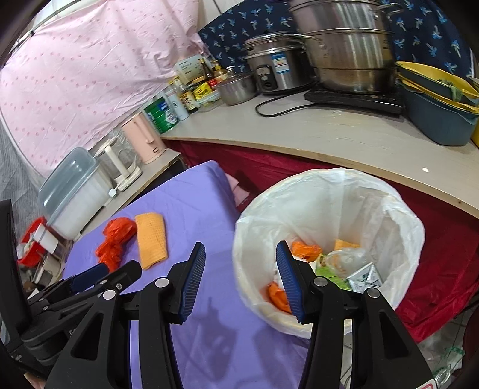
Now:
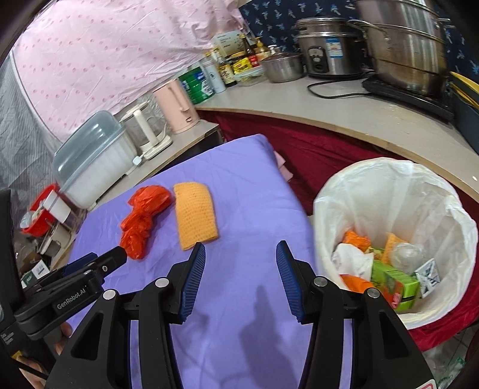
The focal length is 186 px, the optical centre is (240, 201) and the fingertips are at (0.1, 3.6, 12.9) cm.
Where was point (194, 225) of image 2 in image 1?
[149, 249]
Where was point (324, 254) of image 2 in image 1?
[239, 273]
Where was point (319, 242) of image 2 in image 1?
[235, 261]
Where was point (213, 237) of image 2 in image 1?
[163, 258]
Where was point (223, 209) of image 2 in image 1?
[172, 234]
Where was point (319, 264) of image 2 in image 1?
[237, 283]
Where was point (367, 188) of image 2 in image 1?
[300, 200]
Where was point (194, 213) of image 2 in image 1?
[149, 239]
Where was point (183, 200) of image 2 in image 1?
[142, 229]
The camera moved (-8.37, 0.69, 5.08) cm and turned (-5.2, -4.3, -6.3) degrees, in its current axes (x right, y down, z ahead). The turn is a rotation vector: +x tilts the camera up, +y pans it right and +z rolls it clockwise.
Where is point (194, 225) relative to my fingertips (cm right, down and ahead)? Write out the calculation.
Match in image 1: (149, 249)
Lens distortion: too large to triangulate
Depth by eye: about 28.4 cm
Right of the camera: about -7.3 cm
Down from the camera: about 3.9 cm
Offset = (right, down, depth) - fingertips = (-7.3, 3.9, 28.4) - (0.1, 3.6, 12.9) = (-7.4, 0.3, 15.5) cm
Is that point where the fingertips would close? no
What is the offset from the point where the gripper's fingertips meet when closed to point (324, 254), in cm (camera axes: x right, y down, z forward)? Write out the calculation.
Match in image 1: (239, 273)
Lens distortion: too large to triangulate
Depth by eye: about 17.9 cm
Right of the camera: about 8.9 cm
Down from the camera: about 5.7 cm
Offset = (right, down, depth) - fingertips = (8.9, 5.7, 17.9) - (0.1, 3.6, 12.9) = (8.8, 2.1, 5.0) cm
Is that point where the fingertips would close? no
